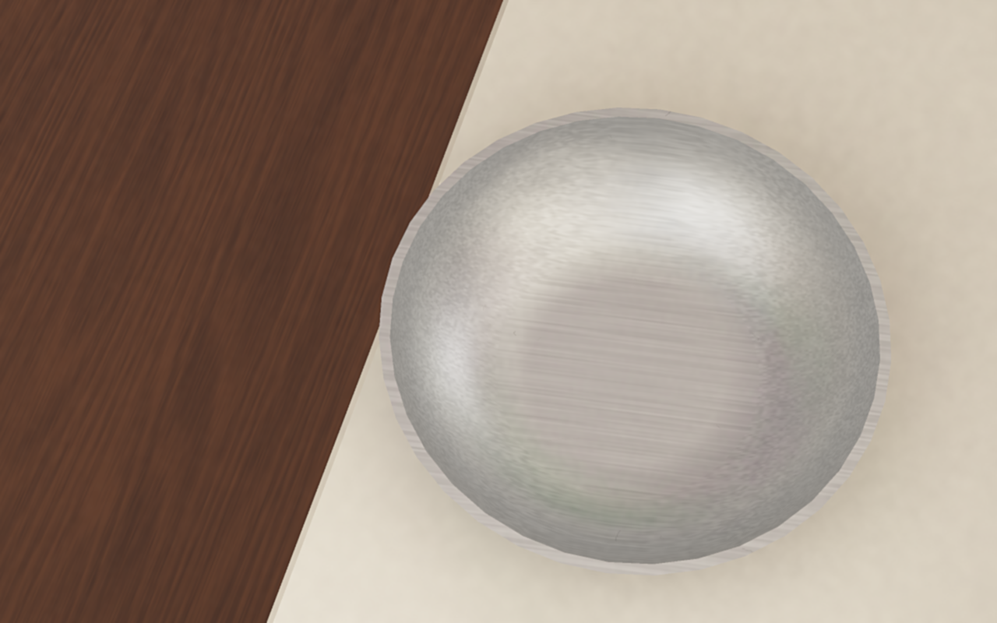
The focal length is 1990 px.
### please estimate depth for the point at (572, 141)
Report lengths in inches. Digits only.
22.5

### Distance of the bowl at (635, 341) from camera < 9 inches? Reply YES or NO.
NO

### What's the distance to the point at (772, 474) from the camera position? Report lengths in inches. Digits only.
21.5

